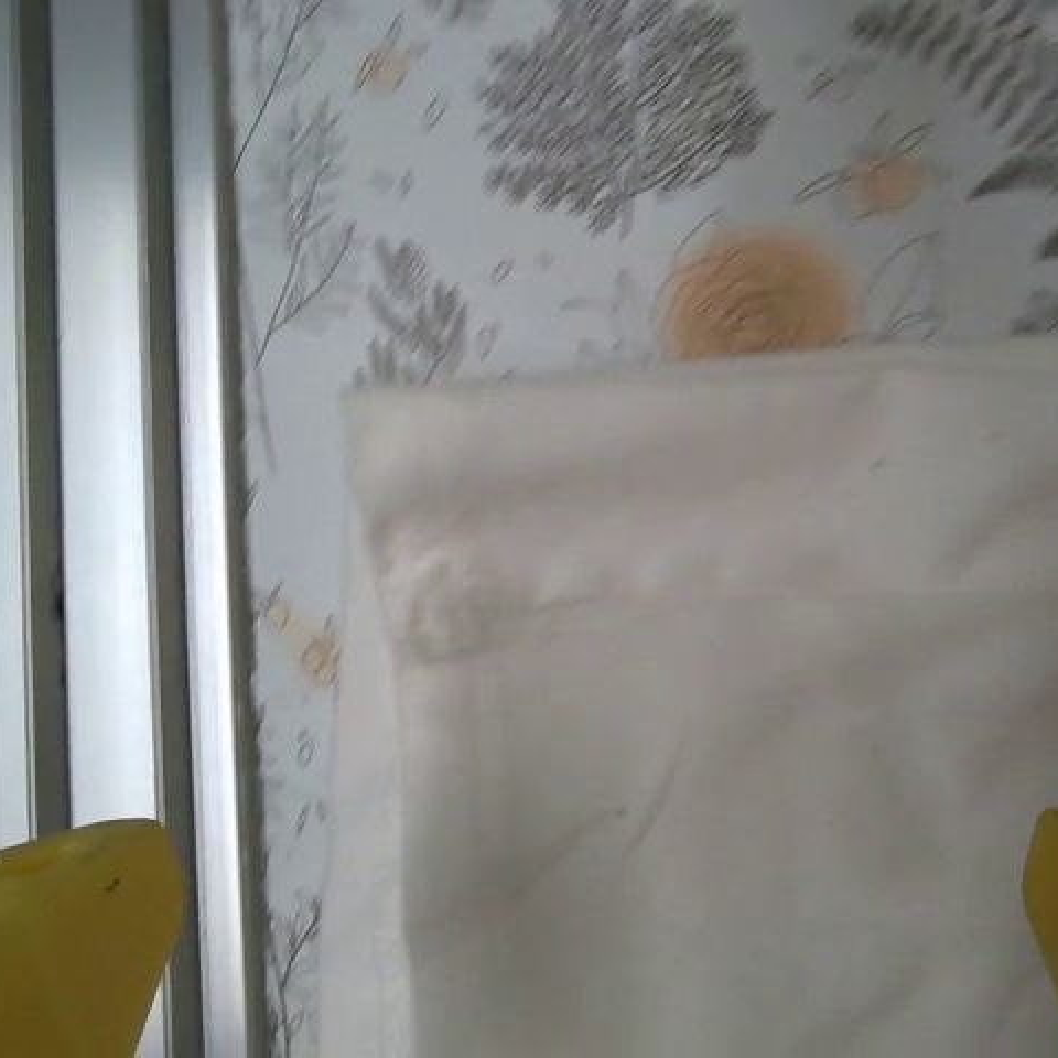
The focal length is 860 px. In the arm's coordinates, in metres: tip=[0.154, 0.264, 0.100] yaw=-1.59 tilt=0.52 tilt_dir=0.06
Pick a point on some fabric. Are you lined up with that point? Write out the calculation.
Fabric: at (754, 644)
Going straight down, the gripper lands at: (617, 730)
Offset right in the image ≈ 0.029 m
Offset up in the image ≈ 0.018 m
Image right, in the arm's axes = (cos(yaw), sin(yaw)) = (cos(-1.59), sin(-1.59)) = (-0.019, -1.000)
Image up, in the arm's axes = (-sin(yaw), cos(yaw)) = (1.000, -0.019)
Move = offset right × image right + offset up × image up = 0.029 × (-0.019, -1.000) + 0.018 × (1.000, -0.019) = (0.017, -0.029) m
Target = tip + move = (0.154, 0.264) + (0.017, -0.029) = (0.171, 0.235) m
Distance to move = √(0.017² + (-0.029)²) = 0.034 m
Lined up (within 0.02 m)? 0.034 ≥ 0.02, so no
